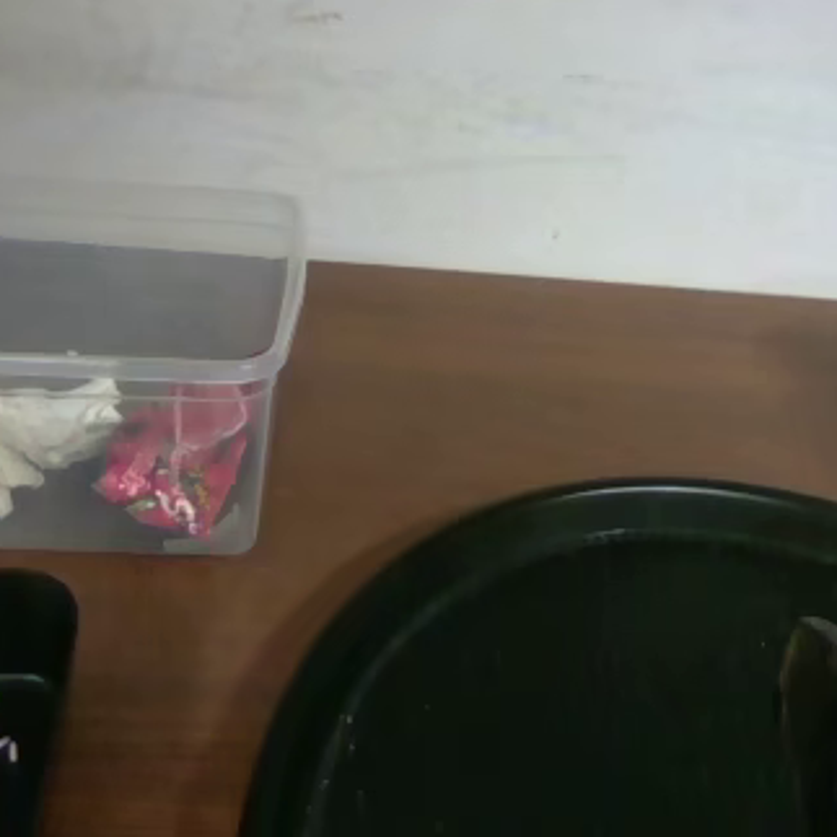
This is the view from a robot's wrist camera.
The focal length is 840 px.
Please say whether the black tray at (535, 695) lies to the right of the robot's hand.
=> yes
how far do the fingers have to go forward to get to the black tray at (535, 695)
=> 5.8 inches
